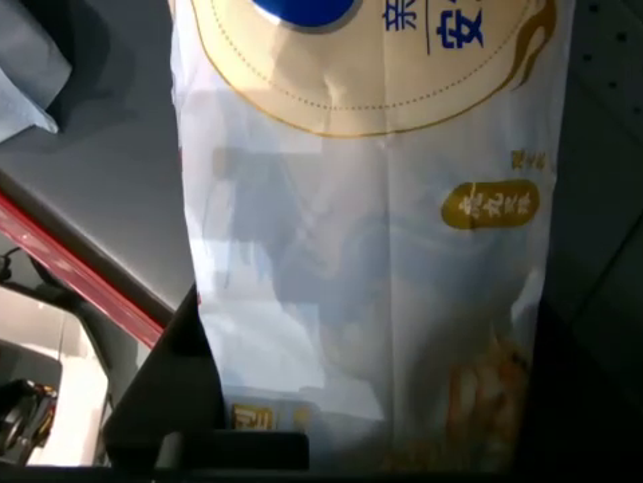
From where the picture was taken, the spot at 56,330 is about 83.1 cm away.
The distance from the spot at 142,228 to the spot at 15,412 is 80.9 cm.
Relative to the spot at 173,297, the spot at 15,412 is further back by 57.3 cm.
The estimated depth of the spot at 58,439 from the camera is 82.0 cm.
The Euclidean distance from the spot at 56,330 to the spot at 97,70 measures 75.8 cm.
From where the picture was taken, the spot at 142,228 is about 23.0 cm away.
